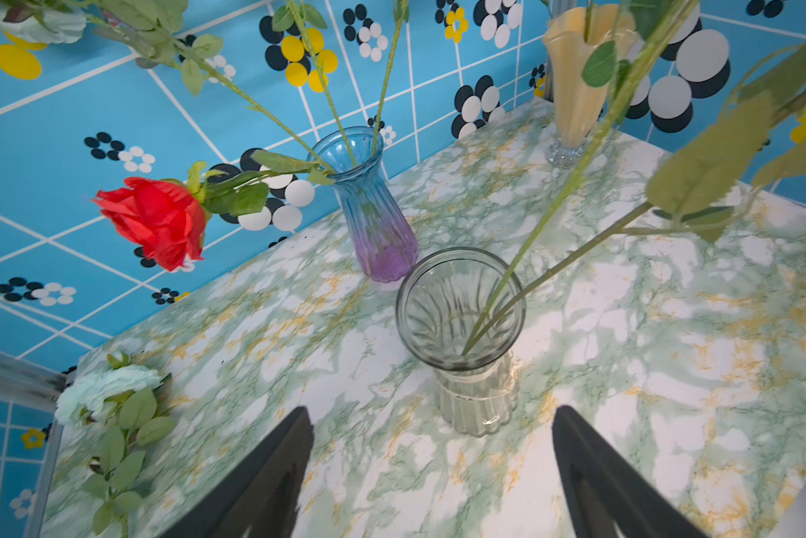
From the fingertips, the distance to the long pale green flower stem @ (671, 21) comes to 20 cm.
